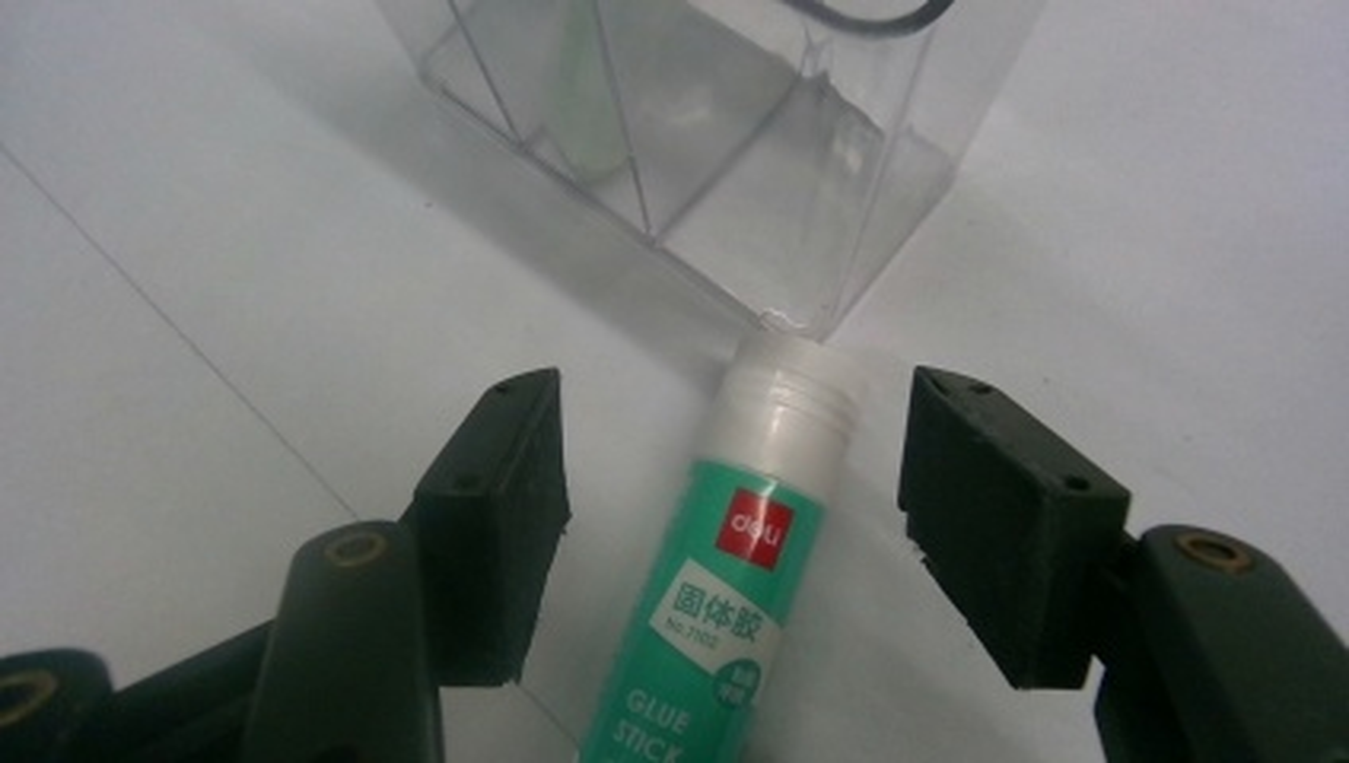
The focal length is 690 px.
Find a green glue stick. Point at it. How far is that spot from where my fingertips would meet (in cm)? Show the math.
Where the fingertips would meet: at (727, 420), depth ≈ 11.2 cm
Green glue stick: at (714, 605), depth ≈ 10.8 cm
Forward = object depth - fingertip depth = 10.8 - 11.2 = -0.4 cm
Right of the fingertips ≈ -0.2 cm
Down from the fingertips ≈ 2.9 cm
Straight-line distance = sqrt(forward^2 + right^2 + down^2) = sqrt((-0.4)^2 + (-0.2)^2 + 2.9^2) = 2.9 cm
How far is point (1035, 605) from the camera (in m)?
0.072
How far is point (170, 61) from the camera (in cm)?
18.6
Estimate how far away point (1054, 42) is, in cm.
16.3
